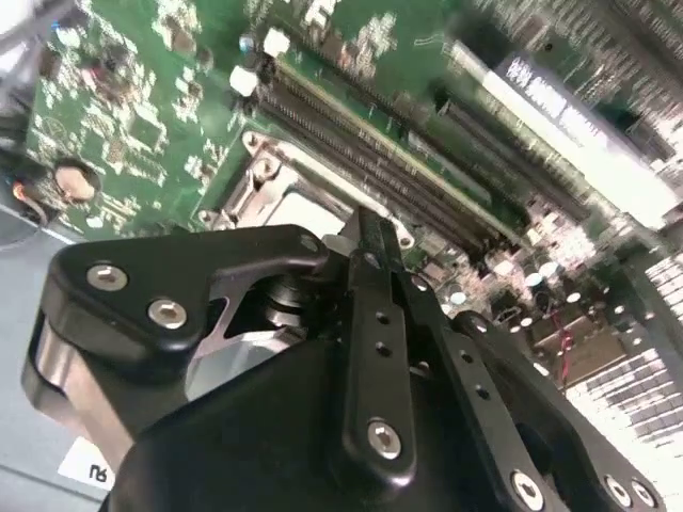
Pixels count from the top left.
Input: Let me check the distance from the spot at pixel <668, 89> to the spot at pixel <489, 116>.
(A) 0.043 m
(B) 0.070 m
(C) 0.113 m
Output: B
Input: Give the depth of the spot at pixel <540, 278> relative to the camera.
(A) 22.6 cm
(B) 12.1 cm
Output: A
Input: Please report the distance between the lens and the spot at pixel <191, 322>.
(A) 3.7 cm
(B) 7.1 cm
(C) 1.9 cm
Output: B
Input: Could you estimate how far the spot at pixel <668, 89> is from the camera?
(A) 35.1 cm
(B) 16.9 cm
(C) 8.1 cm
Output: B
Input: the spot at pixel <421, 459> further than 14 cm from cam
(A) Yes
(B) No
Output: B
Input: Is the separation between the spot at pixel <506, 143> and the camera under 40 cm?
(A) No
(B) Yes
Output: B
